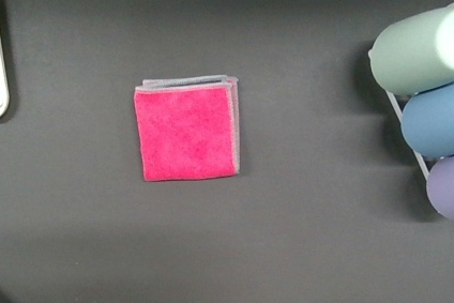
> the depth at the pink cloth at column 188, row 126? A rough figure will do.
Approximately 20 in.
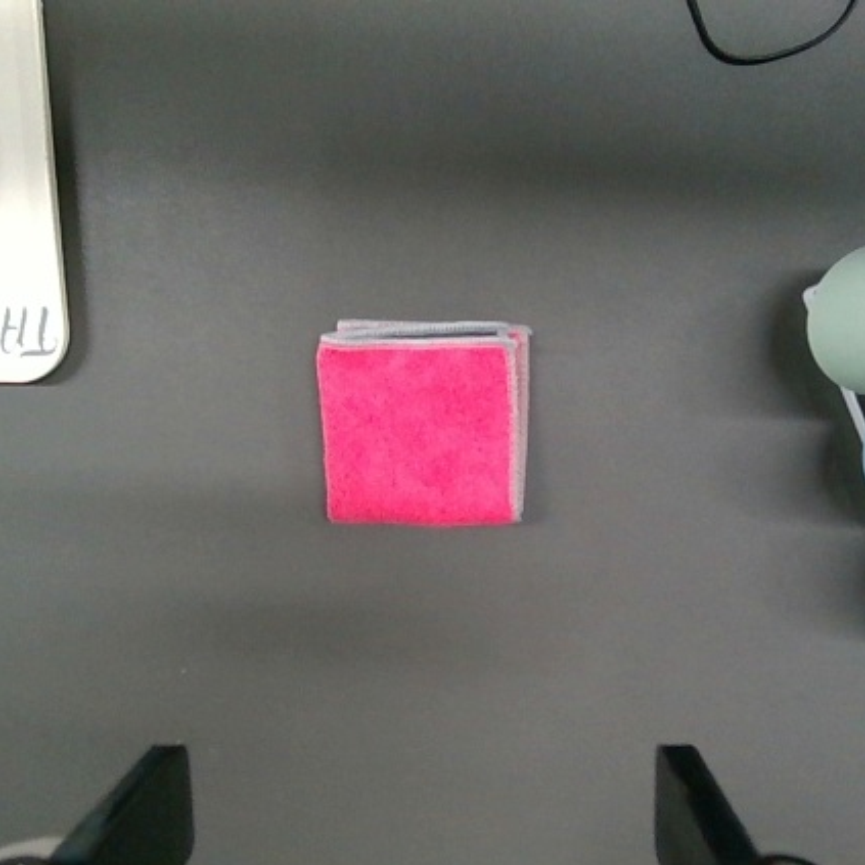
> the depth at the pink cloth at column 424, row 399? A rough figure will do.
Approximately 19 in.
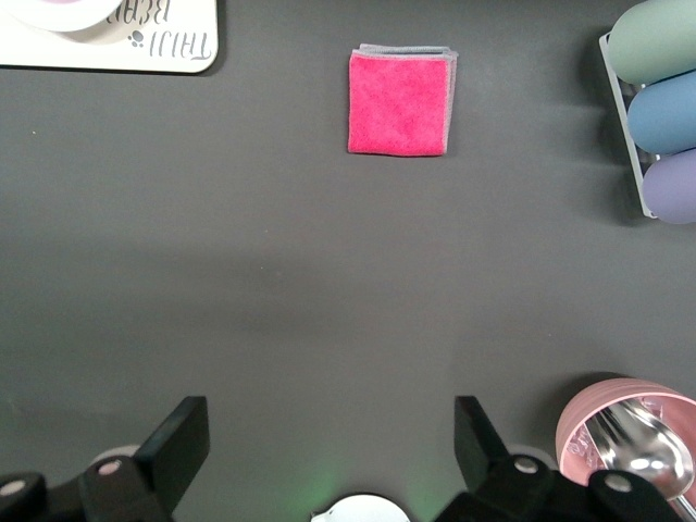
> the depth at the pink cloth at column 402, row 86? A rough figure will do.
Approximately 20 in.
